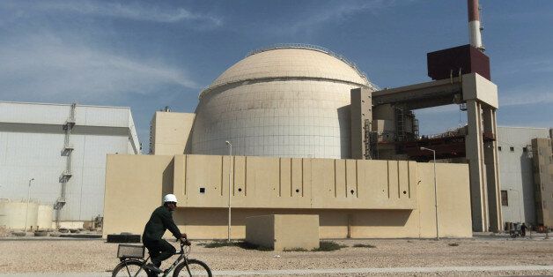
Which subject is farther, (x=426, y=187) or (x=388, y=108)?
(x=388, y=108)

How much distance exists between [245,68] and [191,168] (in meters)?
29.7

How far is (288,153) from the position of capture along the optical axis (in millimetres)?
70000

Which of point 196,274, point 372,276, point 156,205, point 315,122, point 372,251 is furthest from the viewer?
point 315,122

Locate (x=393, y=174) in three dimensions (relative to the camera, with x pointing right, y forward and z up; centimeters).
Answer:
(1203, 5528, -368)

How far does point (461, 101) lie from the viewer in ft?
227

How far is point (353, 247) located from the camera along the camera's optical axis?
34.2 meters

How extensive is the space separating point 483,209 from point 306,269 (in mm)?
52806

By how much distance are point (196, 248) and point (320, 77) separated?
45.4m

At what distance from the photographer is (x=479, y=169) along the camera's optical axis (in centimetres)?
6544

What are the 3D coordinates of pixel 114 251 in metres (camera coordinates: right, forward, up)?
(-8.77, 28.94, -6.10)

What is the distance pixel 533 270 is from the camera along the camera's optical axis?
698 inches

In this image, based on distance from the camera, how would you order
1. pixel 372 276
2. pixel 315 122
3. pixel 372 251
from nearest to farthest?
pixel 372 276 → pixel 372 251 → pixel 315 122

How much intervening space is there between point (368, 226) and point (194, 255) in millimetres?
30835

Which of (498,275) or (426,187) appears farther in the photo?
(426,187)

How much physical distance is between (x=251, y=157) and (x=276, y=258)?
92.5 ft

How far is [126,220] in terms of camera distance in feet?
163

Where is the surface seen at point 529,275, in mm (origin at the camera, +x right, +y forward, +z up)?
(7567, 16031, -4093)

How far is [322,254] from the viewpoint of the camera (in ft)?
90.4

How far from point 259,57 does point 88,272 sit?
63.9m

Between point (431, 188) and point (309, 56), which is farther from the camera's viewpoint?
point (309, 56)

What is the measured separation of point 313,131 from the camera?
70.9 m

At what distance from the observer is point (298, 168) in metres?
53.2
